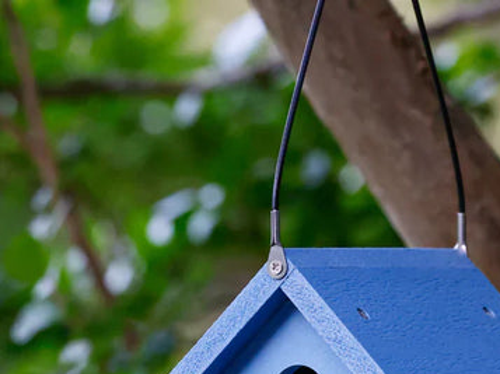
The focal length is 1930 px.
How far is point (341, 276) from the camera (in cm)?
88.2
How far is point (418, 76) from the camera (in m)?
1.05
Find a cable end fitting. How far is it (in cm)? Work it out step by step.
Location: (276, 250)
Endpoints: (273, 209), (278, 279)
Span in the image = √((278 - 273)² + (279 - 209)²) = 70 px
Physical span ≈ 3.2 cm
Distance from the camera = focal length · physical span / span in the image = 1930 · 3.2 / 70 = 88.2 cm
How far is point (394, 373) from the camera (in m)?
0.84
